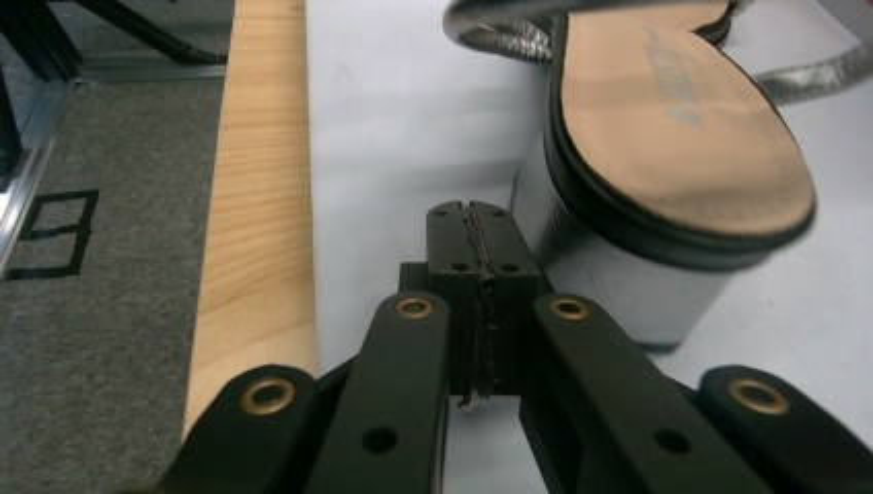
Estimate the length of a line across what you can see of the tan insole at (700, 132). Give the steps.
True size ≈ 4.8 cm
Edge pixels: (563, 97), (801, 159)
Apparent size = √((801 - 563)² + (159 - 97)²) = 246 px
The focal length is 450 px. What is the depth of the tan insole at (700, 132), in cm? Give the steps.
Depth = focal length · true size / apparent size = 450 · 4.8 / 246 = 8.8 cm
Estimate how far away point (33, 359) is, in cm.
73.6
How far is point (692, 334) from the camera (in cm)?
12.2
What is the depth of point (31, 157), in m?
0.94
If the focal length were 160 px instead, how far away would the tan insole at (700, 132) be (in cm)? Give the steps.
Depth = focal length · true size / apparent size = 160 · 4.8 / 246 = 3.1 cm
